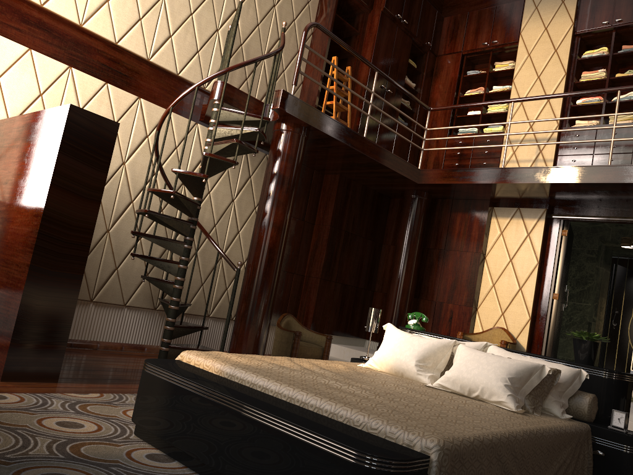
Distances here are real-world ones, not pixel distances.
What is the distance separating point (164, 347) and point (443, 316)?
3.24 m

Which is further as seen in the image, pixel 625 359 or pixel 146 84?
pixel 625 359

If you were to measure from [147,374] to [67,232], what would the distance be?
117cm

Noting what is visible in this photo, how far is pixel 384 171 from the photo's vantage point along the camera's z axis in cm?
581

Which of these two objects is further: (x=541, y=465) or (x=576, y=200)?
(x=576, y=200)

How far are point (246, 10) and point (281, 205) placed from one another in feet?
7.08

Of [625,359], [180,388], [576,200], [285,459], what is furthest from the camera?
[625,359]

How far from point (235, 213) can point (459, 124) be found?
3253mm

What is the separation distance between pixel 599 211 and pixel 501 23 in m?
2.68

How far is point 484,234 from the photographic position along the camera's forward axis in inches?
241

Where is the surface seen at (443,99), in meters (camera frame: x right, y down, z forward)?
(1.63, -1.76, 7.03)

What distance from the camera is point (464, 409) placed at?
7.88 feet

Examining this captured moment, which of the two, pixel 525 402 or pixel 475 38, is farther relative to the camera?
pixel 475 38

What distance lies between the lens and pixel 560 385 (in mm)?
3000

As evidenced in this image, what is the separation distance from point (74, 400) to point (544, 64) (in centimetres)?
579

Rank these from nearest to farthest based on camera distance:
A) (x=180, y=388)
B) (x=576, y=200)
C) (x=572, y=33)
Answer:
(x=180, y=388), (x=576, y=200), (x=572, y=33)

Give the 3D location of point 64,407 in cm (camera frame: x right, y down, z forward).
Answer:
(-121, 81, 263)

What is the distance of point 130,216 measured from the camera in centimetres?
470

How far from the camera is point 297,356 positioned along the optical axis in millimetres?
5177

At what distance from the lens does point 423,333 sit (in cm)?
396

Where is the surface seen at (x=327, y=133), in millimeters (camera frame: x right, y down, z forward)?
(103, -935, 4919)

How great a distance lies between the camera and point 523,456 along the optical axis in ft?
7.11

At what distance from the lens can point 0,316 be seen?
10.1 ft
